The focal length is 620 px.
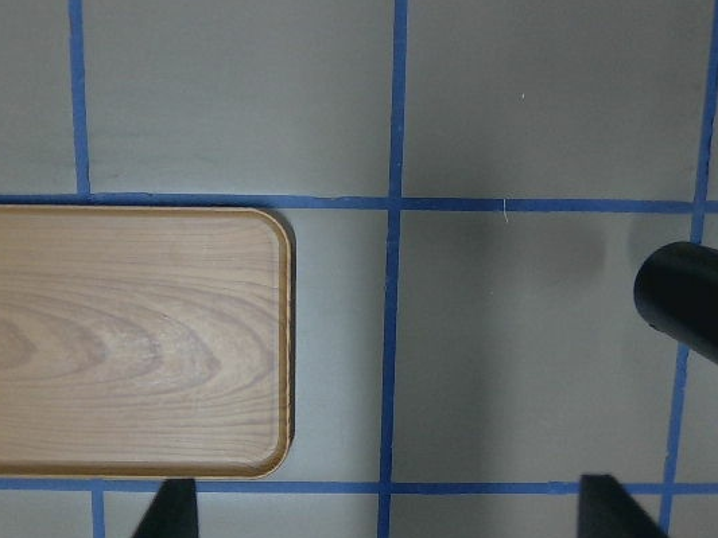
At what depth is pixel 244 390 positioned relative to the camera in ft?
1.68

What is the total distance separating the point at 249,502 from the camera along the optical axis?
1.733 feet

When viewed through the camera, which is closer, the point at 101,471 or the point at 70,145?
the point at 70,145

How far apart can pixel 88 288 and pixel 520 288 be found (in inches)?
13.67

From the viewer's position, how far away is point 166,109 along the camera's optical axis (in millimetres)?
473

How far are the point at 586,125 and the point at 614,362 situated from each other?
7.68 inches

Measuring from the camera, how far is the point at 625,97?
0.49m

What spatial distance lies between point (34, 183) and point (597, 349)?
0.47 m

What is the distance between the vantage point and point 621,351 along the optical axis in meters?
0.52

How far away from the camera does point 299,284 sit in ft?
1.64

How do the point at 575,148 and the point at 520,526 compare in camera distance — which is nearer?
the point at 575,148

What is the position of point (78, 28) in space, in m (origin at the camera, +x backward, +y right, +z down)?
(-0.460, -0.211, -0.181)

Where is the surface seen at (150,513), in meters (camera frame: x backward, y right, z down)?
(-0.129, -0.044, 0.051)

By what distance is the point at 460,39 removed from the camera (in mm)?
475

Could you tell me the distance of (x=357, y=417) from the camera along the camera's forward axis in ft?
1.71

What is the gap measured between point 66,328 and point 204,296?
11.4 centimetres

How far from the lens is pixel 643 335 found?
521 mm

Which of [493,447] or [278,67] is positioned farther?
[493,447]

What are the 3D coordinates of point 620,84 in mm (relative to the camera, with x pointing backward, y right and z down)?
(-487, 202, -143)

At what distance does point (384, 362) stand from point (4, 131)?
1.146 feet

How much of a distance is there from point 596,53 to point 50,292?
18.35 inches
